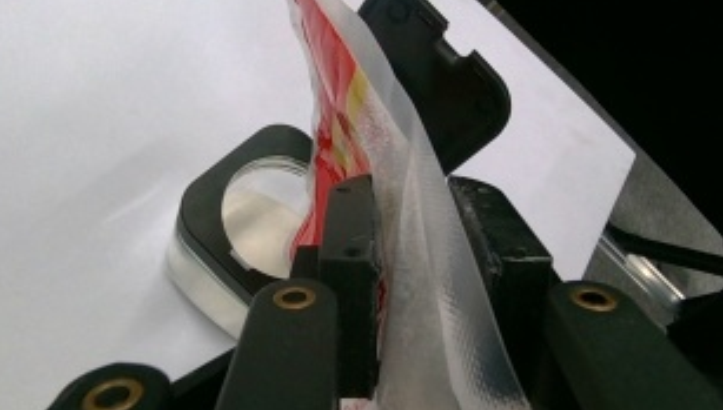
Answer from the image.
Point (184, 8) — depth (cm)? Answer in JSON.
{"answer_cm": 33}
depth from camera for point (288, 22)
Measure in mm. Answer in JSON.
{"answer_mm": 364}
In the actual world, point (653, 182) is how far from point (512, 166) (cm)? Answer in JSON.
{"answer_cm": 125}
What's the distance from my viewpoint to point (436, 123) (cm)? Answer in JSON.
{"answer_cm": 20}
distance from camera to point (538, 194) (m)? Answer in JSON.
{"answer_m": 0.40}
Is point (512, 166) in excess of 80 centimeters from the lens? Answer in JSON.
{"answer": false}
